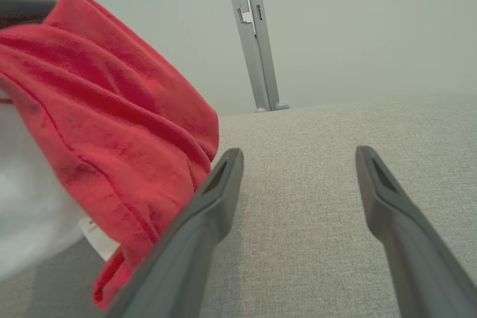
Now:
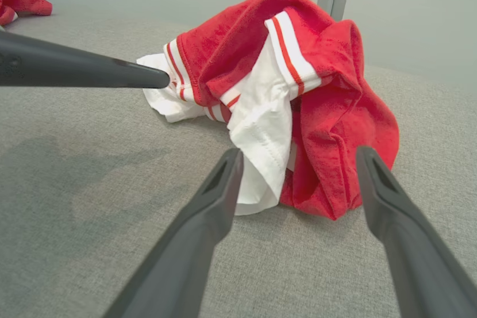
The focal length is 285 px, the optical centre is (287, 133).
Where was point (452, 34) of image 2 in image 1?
[376, 49]
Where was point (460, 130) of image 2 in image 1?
[402, 144]
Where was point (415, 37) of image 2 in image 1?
[346, 61]
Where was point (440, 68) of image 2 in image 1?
[379, 80]
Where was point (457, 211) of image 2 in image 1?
hidden
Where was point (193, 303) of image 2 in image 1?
on the gripper
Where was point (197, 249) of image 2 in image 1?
on the gripper
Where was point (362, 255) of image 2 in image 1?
out of view
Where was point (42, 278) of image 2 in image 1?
out of view
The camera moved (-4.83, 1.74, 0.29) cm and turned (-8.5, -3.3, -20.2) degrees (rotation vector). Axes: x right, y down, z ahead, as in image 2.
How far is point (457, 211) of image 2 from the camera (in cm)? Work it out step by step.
Match in image 1: hidden, so can't triangulate
Estimated depth: about 23.1 cm
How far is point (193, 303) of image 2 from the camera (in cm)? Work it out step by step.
Match in image 1: it moves with the camera, so can't triangulate
Estimated depth: about 6.5 cm
